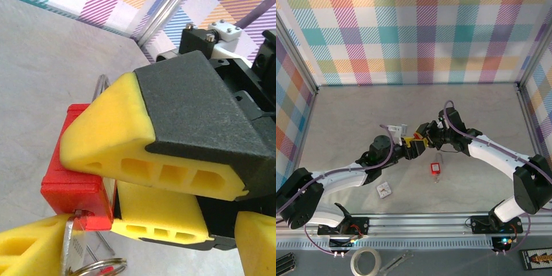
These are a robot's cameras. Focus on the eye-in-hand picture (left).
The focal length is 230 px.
> Estimate the vertical offset, in the tool frame, from the end-effector axis to the padlock at pixel (71, 184). Measure in metres.
It's 0.026 m up.
> With respect to the gripper, is the silver key at pixel (69, 244) located on the left or on the right?
My answer: left.
> What's the lateral misalignment of the padlock at pixel (71, 184) relative to the jaws, in metres?
Around 0.029 m to the left.
